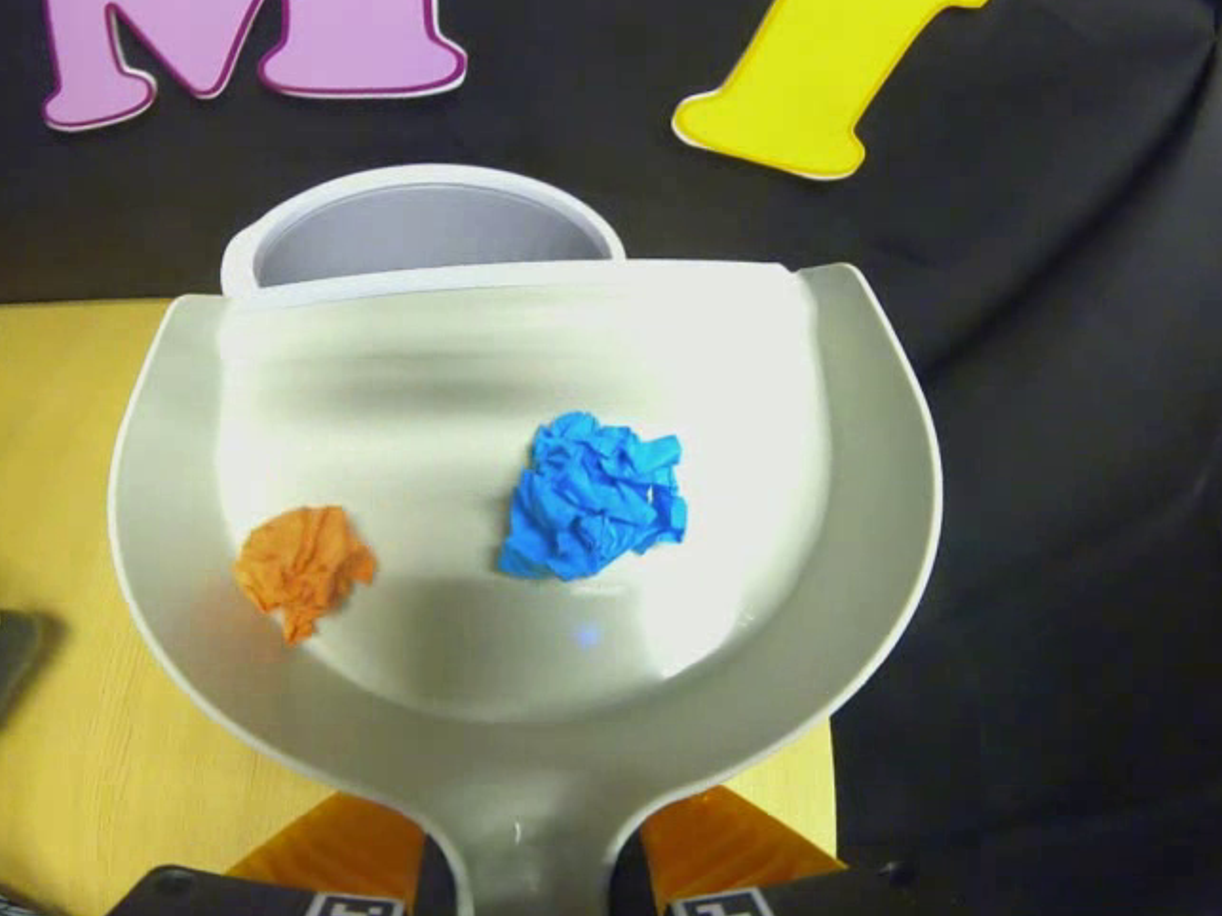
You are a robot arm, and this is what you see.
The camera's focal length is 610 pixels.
**Do you know how wide the crumpled blue paper ball located at [593, 495] is? Reply in plain English.**
Approximately 4.9 centimetres.

**If I'm looking through this camera, how far away is the crumpled orange paper ball located at [303, 565]? Reply in plain English.**
Its depth is about 16.5 centimetres.

**What's nearer the camera in this picture, the white ribbed garbage bin or the pale grey plastic dustpan? Reply in plain English.**
The pale grey plastic dustpan is closer to the camera.

